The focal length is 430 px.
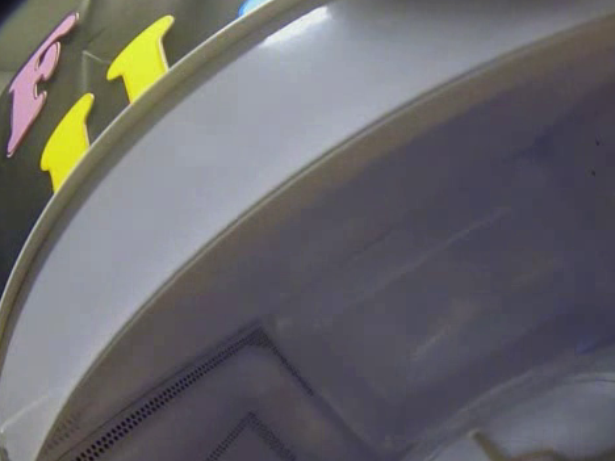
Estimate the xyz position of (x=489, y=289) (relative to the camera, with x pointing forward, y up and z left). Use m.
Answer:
(0.250, -0.042, -0.114)

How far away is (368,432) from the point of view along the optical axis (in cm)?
29.6

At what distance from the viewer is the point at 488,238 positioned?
247 millimetres

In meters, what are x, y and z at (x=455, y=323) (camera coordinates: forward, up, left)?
(0.262, -0.070, -0.096)

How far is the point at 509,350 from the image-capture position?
24.8 centimetres

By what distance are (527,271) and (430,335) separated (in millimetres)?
82

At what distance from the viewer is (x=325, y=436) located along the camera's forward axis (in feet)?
0.967

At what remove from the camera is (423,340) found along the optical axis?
0.894 ft

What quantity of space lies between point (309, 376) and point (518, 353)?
15.7 cm

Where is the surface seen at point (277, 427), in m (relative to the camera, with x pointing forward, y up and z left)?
(0.285, -0.155, 0.033)

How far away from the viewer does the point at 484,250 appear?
9.82 inches

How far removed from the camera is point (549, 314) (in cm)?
23.5

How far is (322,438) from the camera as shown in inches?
11.56

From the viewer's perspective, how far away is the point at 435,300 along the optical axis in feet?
0.872
